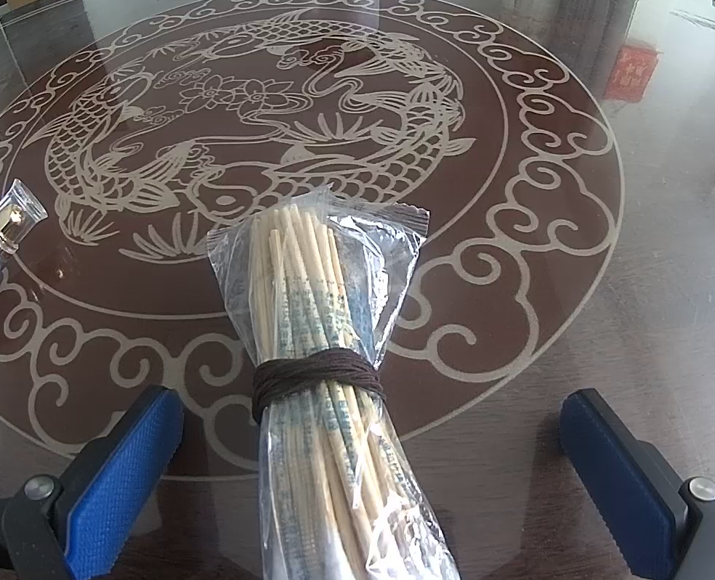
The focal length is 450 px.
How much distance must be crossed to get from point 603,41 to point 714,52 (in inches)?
6.05

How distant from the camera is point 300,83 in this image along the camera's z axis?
0.21m

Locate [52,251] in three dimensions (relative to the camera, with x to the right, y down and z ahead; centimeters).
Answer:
(-12.6, -1.4, 15.4)

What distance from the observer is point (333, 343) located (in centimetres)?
10.1

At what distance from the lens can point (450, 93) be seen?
20.2 cm

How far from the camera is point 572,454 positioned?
0.341 feet

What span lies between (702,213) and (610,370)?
0.10 metres

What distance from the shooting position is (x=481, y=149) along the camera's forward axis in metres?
0.18

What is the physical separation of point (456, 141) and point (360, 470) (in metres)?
0.15

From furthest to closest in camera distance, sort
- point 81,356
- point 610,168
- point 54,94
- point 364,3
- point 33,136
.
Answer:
point 364,3 → point 54,94 → point 33,136 → point 610,168 → point 81,356

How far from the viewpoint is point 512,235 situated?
6.03 inches

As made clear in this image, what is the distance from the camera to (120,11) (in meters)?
0.29

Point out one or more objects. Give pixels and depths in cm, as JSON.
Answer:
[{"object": "dark glossy table", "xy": [689, 201], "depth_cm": 16.3}]

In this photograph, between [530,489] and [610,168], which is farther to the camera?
[610,168]

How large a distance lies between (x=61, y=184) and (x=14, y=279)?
2.13 inches

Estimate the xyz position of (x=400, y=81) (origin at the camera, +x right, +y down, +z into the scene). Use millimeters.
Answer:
(21, -104, 207)

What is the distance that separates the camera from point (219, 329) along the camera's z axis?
5.32 inches
